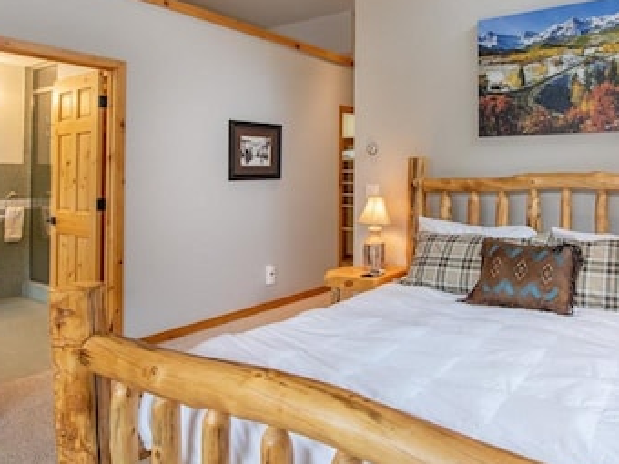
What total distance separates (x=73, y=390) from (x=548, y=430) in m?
1.22

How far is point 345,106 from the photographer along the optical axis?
5.42 m

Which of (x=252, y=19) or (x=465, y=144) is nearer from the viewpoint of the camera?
(x=465, y=144)

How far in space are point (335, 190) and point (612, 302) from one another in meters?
3.71

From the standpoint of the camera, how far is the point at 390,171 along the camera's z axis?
3.40 metres

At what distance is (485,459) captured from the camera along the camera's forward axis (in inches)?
30.5

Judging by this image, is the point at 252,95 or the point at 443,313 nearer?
the point at 443,313

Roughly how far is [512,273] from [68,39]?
3.20 m

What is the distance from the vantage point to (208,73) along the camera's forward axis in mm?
4216

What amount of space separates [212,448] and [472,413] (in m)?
0.59

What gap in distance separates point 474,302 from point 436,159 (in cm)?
121

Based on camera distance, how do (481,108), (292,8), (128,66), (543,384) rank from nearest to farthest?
(543,384)
(481,108)
(128,66)
(292,8)

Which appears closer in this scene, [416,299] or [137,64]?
[416,299]

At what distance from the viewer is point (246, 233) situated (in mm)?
4683

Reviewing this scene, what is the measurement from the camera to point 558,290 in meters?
2.04

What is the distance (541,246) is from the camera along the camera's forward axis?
221 centimetres

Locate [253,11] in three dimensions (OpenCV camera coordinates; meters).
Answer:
(-0.62, -2.60, 5.78)

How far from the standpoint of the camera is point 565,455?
1017 mm

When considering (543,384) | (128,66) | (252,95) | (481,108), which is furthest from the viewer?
(252,95)

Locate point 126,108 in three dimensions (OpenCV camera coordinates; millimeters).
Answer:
(-1272, -922, 3845)

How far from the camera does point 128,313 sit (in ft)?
13.2

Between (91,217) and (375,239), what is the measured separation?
6.83 feet

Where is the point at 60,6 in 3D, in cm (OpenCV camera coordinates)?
(-158, -150, 348)
